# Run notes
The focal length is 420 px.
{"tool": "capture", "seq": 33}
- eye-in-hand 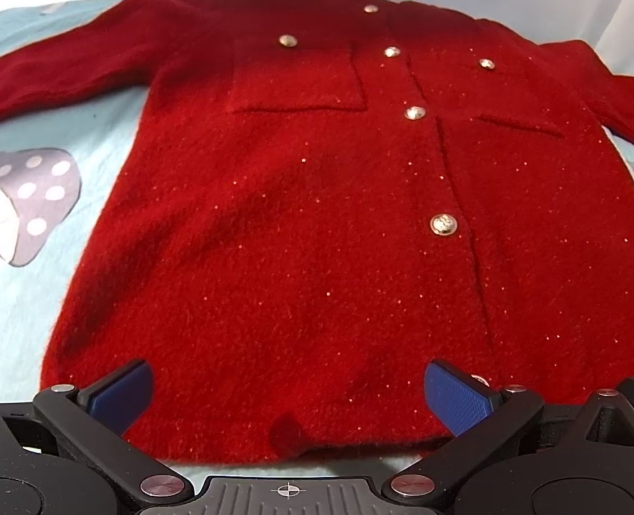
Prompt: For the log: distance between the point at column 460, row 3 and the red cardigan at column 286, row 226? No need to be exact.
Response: 52 centimeters

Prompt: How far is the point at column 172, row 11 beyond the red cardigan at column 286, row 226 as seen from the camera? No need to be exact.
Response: 14 centimeters

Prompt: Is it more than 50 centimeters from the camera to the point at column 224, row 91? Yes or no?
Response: No

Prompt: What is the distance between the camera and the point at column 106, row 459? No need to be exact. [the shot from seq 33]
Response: 6 centimeters

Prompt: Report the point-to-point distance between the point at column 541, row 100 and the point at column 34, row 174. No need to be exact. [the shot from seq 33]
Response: 48 centimeters

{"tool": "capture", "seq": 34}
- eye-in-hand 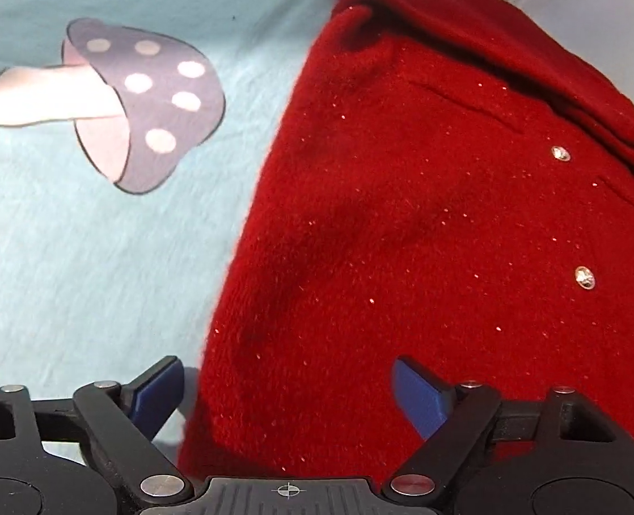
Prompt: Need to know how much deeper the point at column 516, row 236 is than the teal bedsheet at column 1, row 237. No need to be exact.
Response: 11 centimeters

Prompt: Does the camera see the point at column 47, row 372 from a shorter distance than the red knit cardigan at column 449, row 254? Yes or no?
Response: Yes

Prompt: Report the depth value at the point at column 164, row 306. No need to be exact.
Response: 18 centimeters

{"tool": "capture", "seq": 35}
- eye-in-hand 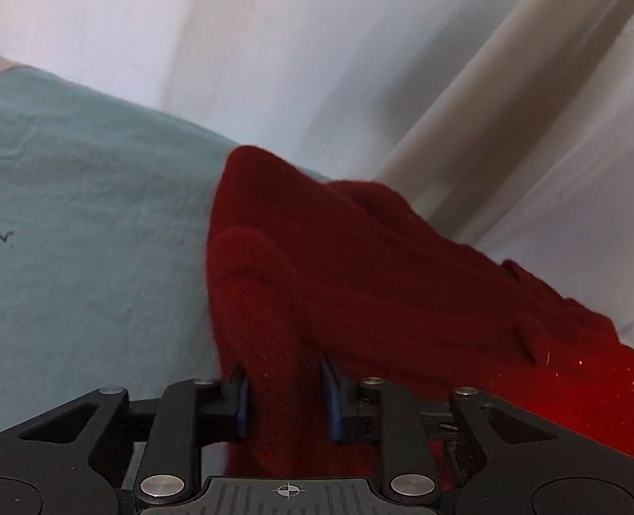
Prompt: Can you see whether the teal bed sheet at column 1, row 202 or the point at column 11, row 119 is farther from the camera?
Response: The point at column 11, row 119

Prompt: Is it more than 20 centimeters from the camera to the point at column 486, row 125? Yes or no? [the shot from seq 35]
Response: Yes

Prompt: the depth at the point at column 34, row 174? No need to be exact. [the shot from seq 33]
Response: 28 centimeters

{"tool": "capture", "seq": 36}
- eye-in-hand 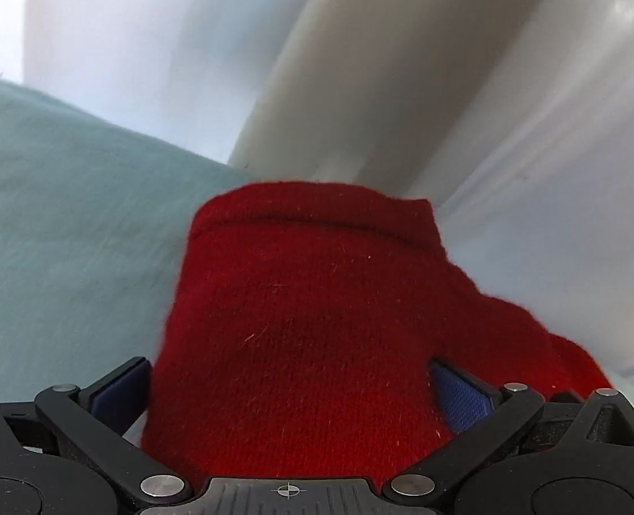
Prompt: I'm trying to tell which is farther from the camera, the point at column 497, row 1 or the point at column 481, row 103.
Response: The point at column 481, row 103

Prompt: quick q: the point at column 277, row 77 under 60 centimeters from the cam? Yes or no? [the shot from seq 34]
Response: Yes

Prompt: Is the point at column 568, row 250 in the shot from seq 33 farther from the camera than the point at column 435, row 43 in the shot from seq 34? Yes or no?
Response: No

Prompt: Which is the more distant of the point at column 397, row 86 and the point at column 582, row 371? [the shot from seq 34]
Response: The point at column 397, row 86

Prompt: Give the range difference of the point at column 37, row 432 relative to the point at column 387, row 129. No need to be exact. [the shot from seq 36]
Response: -21 centimeters

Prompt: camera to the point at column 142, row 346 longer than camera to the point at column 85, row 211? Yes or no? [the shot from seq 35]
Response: No

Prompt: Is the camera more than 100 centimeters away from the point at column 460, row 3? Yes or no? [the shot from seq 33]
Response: No

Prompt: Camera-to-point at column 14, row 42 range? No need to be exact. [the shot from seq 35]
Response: 30 centimeters

